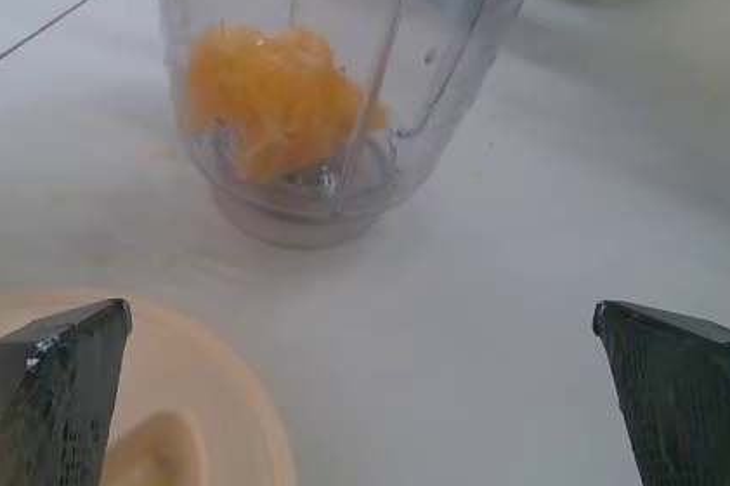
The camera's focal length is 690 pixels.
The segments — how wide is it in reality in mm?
52

